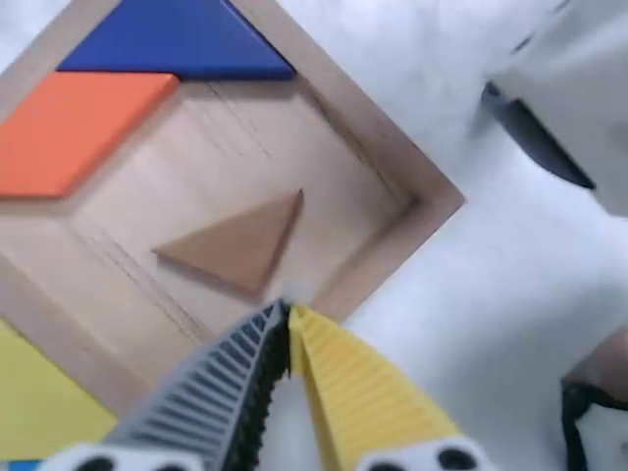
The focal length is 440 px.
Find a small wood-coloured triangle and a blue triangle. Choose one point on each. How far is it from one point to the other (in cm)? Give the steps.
Small wood-coloured triangle: pixel (236, 246), depth ≈ 14.1 cm
Blue triangle: pixel (178, 40), depth ≈ 13.0 cm
Difference across the image ≈ 6.2 cm
Depth difference = 14.1 - 13.0 = 1.1 cm
Straight-line distance = √(difference across the image² + depth difference²) = √(6.2² + 1.1²) = 6.3 cm
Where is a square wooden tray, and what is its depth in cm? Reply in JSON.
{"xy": [392, 167], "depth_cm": 13.5}
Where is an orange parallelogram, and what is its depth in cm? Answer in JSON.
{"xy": [74, 129], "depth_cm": 13.0}
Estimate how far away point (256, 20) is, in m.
0.130
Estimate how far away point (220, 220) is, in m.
0.140
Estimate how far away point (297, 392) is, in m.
0.145
